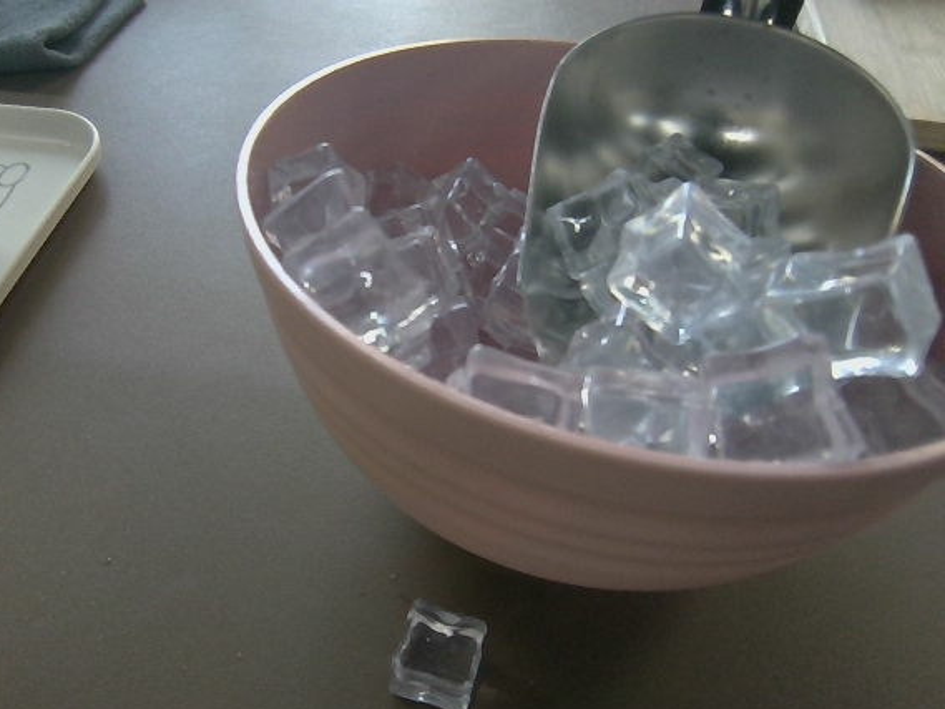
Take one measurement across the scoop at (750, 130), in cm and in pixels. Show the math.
True size: about 9.9 cm
Endpoints: (539, 133), (909, 129)
Size in the image = sqrt((909 - 539)^2 + (133 - 129)^2) = 370 px
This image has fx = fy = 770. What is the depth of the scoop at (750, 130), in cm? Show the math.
Distance from the camera = focal length * true size / size in the image = 770 * 9.9 / 370 = 20.6 cm
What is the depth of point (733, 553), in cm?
15.1
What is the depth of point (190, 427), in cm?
27.6
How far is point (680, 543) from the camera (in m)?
0.15
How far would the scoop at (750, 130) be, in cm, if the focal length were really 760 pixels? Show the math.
Distance from the camera = focal length * true size / size in the image = 760 * 9.9 / 370 = 20.3 cm
